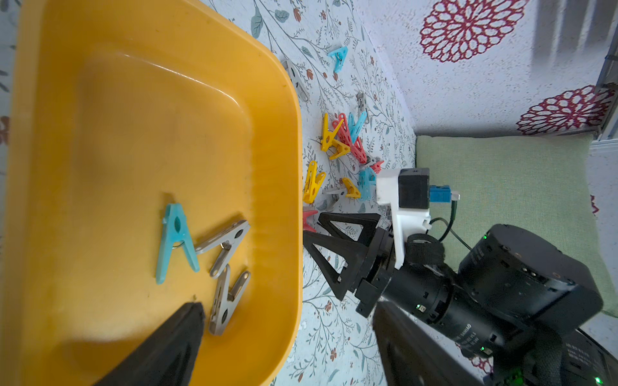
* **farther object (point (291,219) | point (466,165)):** Point (466,165).
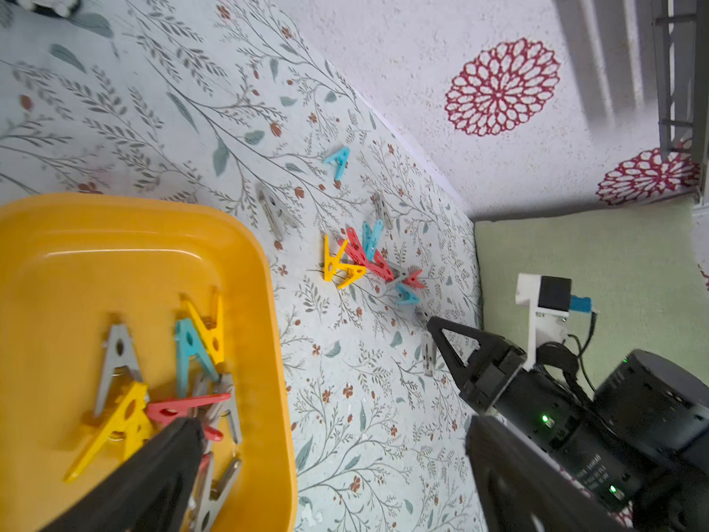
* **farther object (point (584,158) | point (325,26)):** Point (584,158).
